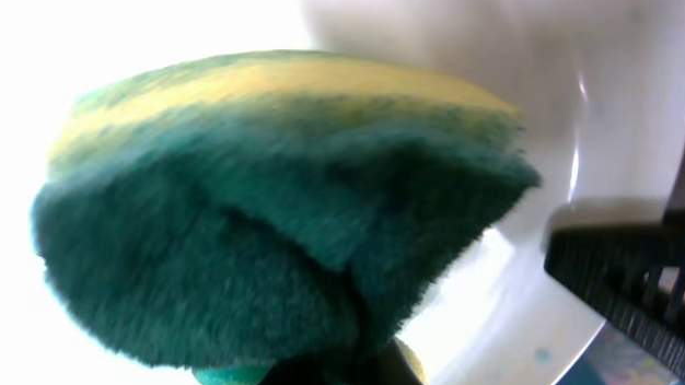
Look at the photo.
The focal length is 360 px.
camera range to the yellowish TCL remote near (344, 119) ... Yellowish TCL remote not visible
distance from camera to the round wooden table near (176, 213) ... No round wooden table in this image
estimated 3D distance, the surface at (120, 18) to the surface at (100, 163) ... 27 mm
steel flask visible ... No
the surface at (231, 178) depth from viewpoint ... 70 mm
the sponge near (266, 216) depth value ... 72 mm
